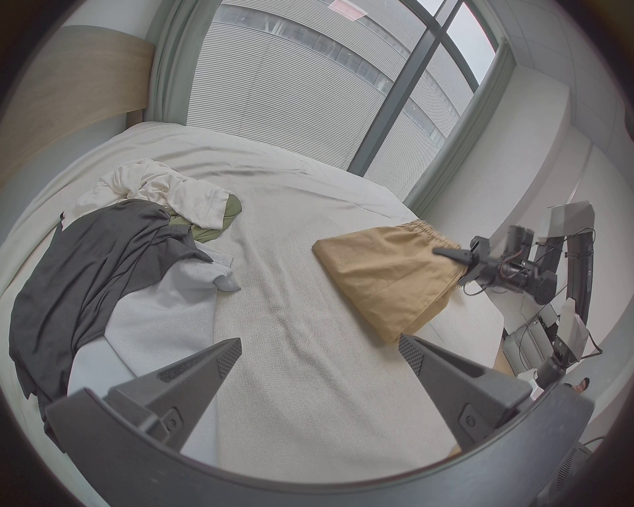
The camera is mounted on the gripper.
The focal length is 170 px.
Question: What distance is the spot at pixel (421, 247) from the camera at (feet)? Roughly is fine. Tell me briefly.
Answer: Maybe 1 foot.

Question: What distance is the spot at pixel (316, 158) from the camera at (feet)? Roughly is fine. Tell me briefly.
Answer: Maybe 4 feet.

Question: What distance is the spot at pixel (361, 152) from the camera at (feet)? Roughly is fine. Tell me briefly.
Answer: Maybe 4 feet.

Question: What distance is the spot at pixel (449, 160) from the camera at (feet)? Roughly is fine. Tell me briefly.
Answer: Maybe 4 feet.

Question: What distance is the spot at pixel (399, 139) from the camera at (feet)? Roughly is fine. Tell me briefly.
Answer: Maybe 4 feet.

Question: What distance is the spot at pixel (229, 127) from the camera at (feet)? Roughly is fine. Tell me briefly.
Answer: Maybe 3 feet.

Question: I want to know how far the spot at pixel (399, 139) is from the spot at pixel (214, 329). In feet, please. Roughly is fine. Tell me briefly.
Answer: Somewhere around 6 feet.

